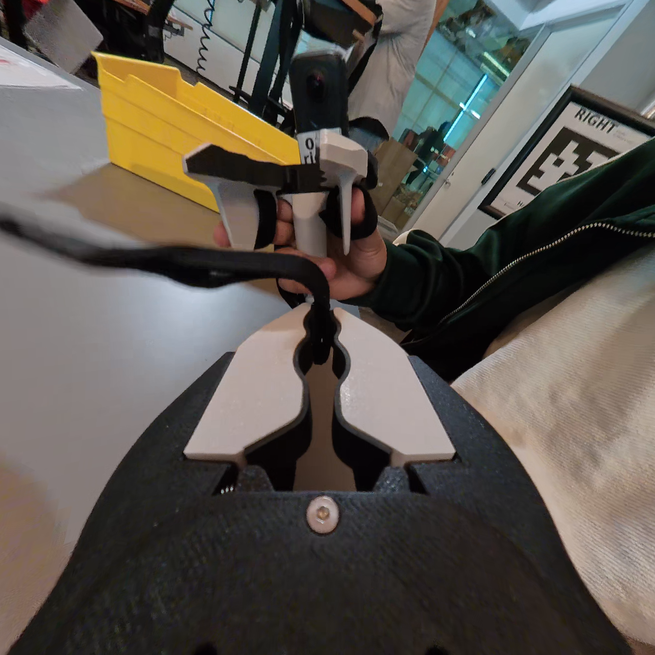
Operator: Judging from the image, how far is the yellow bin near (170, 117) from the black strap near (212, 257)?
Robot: 31.9cm
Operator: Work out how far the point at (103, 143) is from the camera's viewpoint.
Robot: 36.7cm
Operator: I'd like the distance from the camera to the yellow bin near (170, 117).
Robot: 30.4cm
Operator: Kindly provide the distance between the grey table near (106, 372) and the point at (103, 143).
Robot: 37.5cm
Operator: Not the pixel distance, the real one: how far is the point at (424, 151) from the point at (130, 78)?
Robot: 527.1cm
